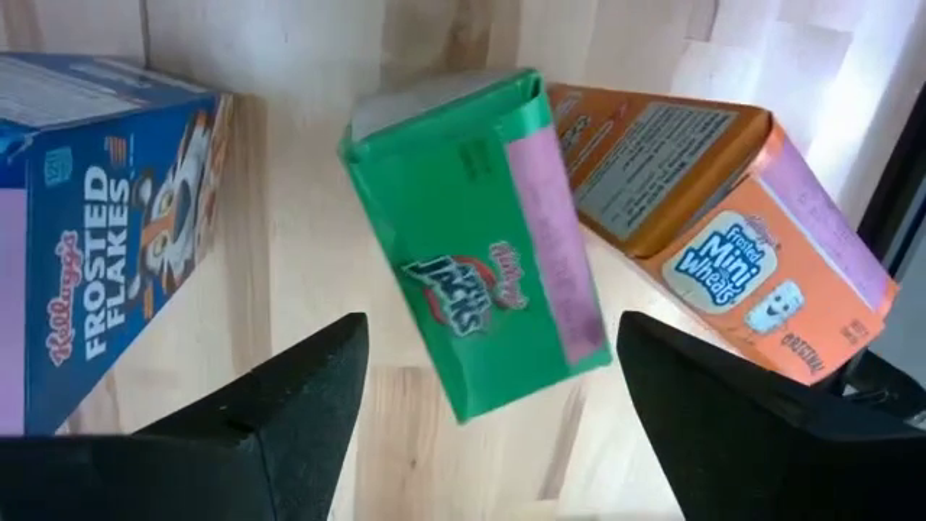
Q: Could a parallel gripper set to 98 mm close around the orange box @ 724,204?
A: Yes
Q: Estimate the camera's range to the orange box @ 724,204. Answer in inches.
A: 4.1 in or so.
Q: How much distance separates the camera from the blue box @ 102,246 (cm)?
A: The blue box @ 102,246 sits about 10.8 cm away.
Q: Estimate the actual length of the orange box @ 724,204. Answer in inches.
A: 4.9 in or so.
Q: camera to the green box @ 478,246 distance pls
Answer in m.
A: Estimated at 0.099 m.
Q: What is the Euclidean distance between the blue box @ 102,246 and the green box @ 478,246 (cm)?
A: Straight line: 8.6 cm.
